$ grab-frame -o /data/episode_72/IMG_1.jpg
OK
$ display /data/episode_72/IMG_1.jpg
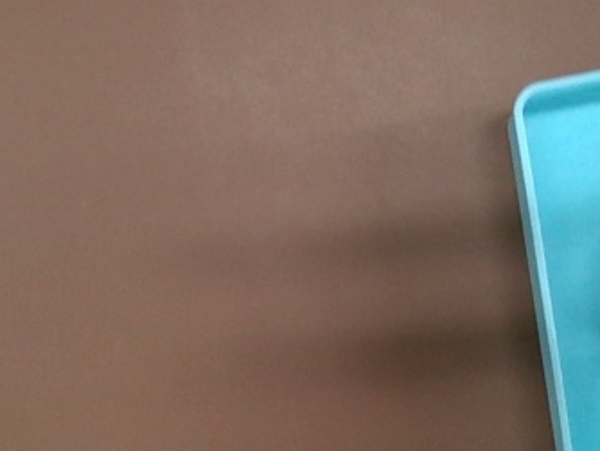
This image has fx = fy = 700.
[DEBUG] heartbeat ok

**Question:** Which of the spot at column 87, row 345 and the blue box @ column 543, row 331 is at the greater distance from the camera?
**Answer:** the spot at column 87, row 345

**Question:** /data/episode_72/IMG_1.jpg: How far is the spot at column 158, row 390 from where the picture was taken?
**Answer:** roughly 0.525 m

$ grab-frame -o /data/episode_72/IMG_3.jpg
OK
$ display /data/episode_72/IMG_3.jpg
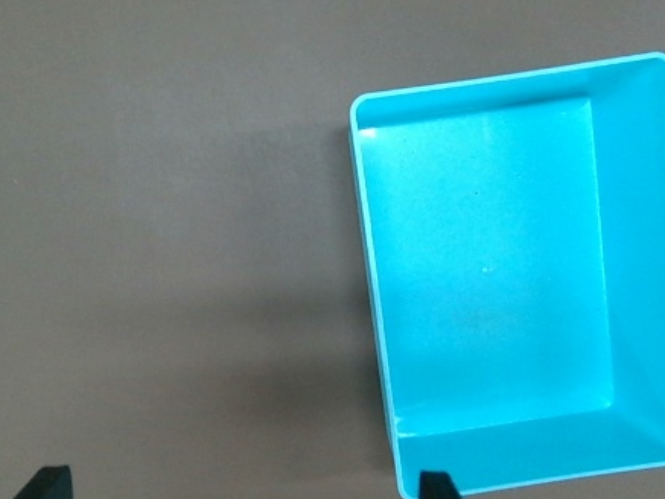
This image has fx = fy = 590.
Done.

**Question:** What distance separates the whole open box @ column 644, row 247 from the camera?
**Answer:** roughly 0.507 m

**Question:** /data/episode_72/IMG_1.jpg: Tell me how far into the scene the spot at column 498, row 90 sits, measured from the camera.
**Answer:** roughly 0.463 m

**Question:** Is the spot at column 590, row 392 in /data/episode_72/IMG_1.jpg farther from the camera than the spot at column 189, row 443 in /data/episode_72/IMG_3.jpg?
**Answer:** no

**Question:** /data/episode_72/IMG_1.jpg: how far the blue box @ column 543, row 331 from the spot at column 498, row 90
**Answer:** roughly 0.162 m

